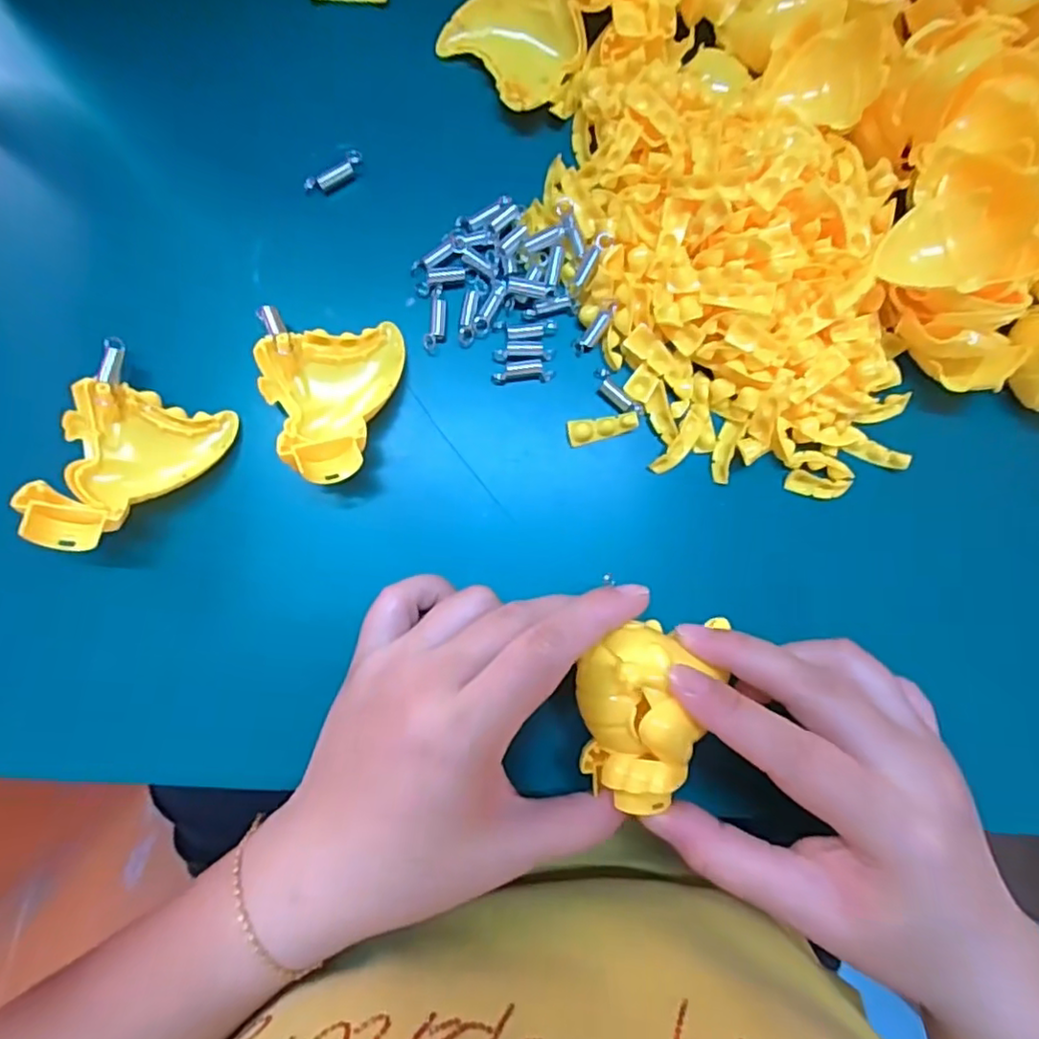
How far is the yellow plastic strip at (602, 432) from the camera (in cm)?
26.8
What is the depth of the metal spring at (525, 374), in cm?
26.8
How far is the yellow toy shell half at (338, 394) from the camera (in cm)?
24.1
